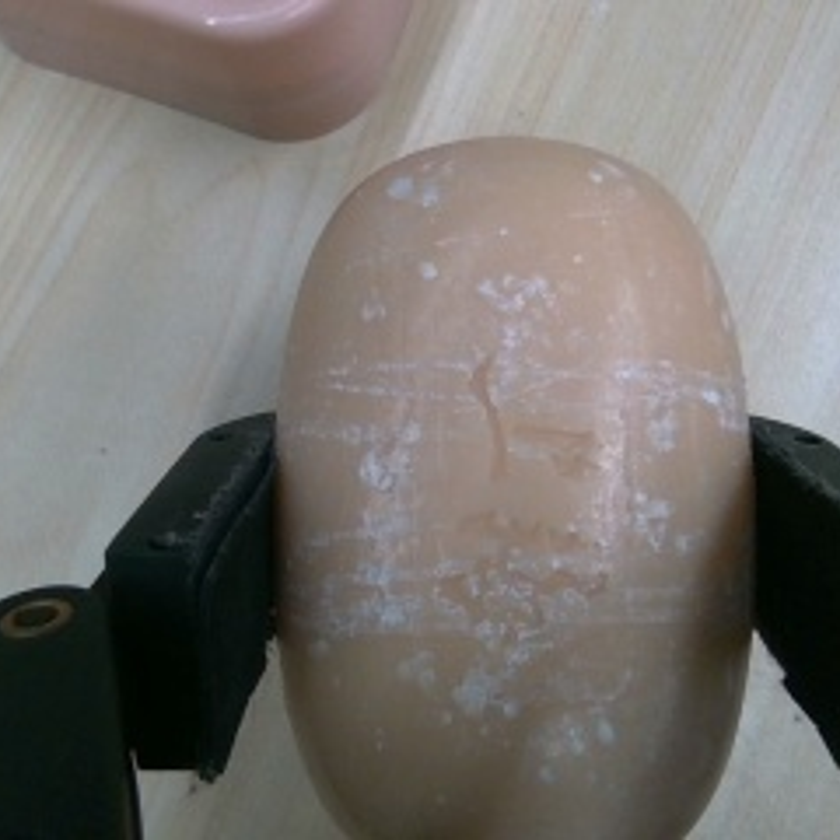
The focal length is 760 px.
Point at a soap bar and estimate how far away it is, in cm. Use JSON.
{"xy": [516, 453], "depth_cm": 7.4}
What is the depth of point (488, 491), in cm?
7.4
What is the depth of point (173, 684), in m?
0.068
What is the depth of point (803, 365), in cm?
14.6
